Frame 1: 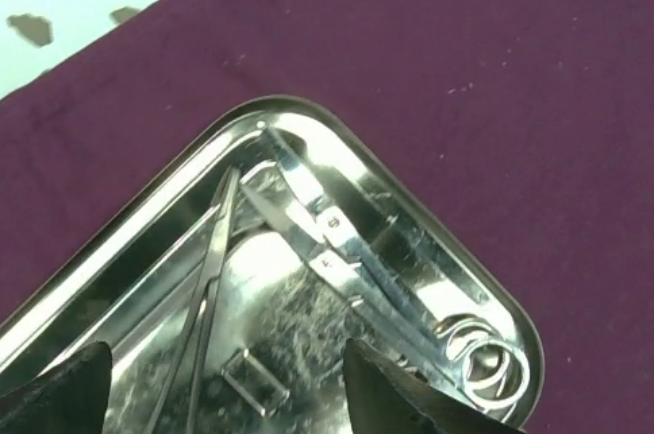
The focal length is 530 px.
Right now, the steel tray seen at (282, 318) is 6 centimeters from the gripper tips.
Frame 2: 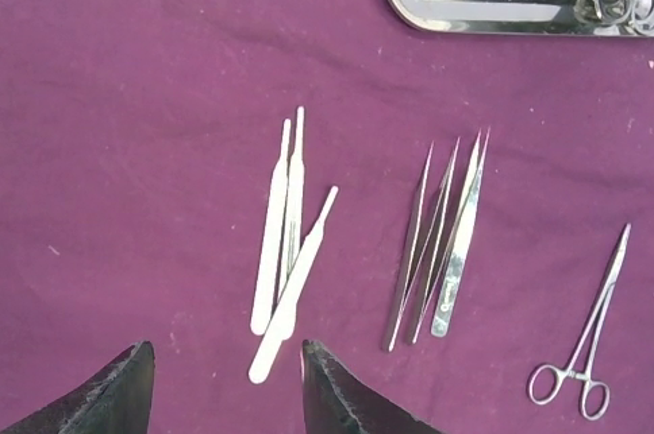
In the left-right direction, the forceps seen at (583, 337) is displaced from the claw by 24 centimeters right.
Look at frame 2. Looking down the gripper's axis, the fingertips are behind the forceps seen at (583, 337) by 12 centimeters.
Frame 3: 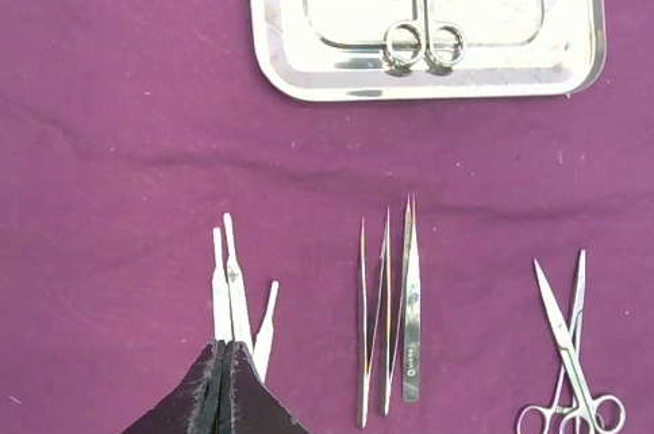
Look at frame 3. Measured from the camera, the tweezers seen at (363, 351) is 33 centimeters away.
